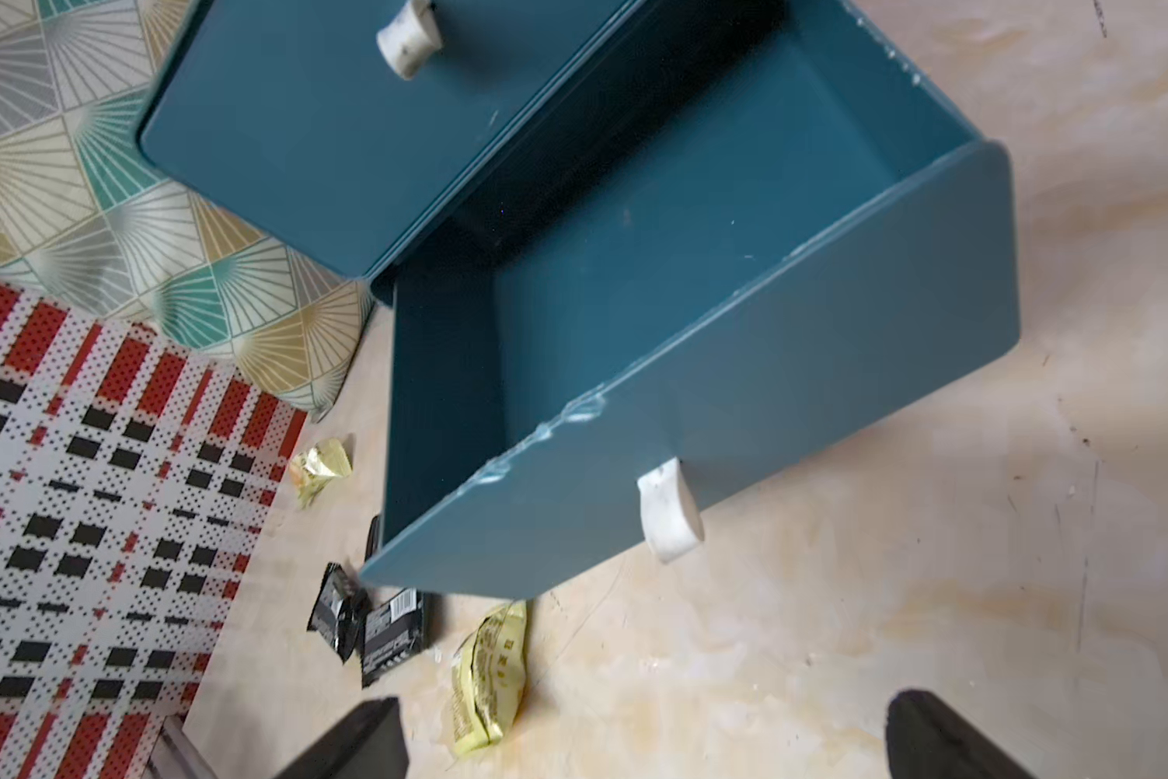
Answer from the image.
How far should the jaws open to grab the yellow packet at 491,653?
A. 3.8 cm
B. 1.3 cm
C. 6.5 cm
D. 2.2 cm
A
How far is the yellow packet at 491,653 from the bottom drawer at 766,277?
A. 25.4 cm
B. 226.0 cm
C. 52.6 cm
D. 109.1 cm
A
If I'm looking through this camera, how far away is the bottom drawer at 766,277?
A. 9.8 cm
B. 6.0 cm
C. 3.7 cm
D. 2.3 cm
A
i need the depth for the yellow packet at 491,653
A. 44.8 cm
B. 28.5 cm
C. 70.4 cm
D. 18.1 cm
B
